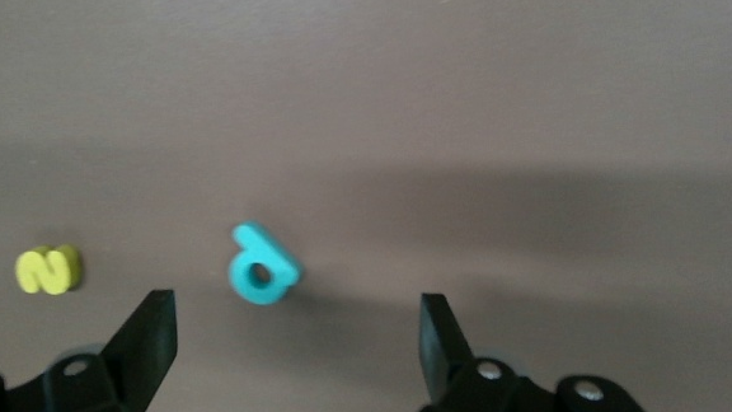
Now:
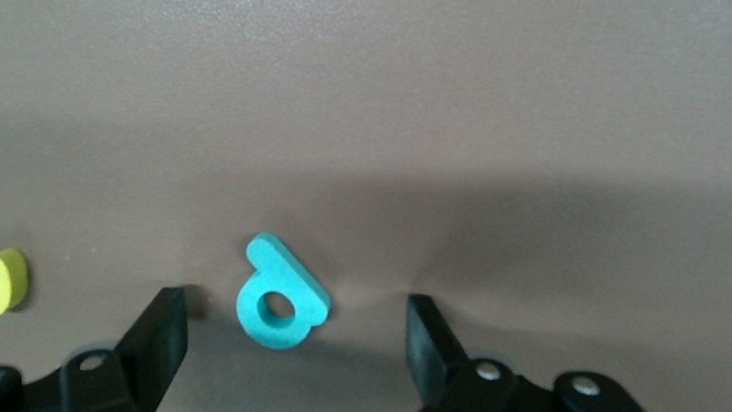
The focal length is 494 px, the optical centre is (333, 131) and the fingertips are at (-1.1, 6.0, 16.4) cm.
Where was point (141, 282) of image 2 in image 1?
[163, 263]
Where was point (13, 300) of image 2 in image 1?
[71, 282]
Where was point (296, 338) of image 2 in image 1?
[277, 296]
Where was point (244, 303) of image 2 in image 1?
[235, 272]
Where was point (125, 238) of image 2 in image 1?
[148, 231]
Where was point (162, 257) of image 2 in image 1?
[176, 244]
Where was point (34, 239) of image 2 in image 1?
[82, 237]
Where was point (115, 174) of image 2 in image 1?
[137, 184]
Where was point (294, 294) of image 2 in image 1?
[272, 264]
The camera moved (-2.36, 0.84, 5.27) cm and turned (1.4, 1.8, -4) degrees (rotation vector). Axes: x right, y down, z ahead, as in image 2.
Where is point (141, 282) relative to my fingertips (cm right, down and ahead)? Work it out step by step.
Match in image 1: (163, 263)
Lens distortion: small, but the point shifts too little to triangulate reliably
Depth: about 15.7 cm
Right of the camera = (x - centre x) * depth / focal length = (141 - 333) * 15.7 / 494 = -6.1 cm
Down from the camera = (y - centre y) * depth / focal length = (282 - 131) * 15.7 / 494 = 4.8 cm
From the fingertips = (right, down, depth) - fingertips = (-6.1, 4.8, 15.7) - (-1.1, 6.0, 16.4) = (-5.0, -1.2, -0.7) cm
Between the fingers? no
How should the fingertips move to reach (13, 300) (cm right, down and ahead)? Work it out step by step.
Match in image 1: (71, 282)
Lens distortion: small
Corrected for the turn = (71, 282) rotated by (-1.4, -1.8, 4) degrees = (38, 278)
Disparity in x = 38 - 13 = 25 px
Pixels from centre = 38 - 333 = -295 px
Depth = (focal length * move right - pixels from centre * move ahead) / disparity = (494 * (-2.36) - (-295) * 5.27) / 25 = (-1165.84 - (-1554.65)) / 25 = 388.81 / 25 = 15.6 cm
Right of the camera: about -10.3 cm
Down from the camera: about 5.4 cm
From the fingertips = (right, down, depth) - fingertips = (-10.3, 5.4, 15.6) - (-1.1, 6.0, 16.4) = (-9.2, -0.6, -0.8) cm
Between the fingers? no
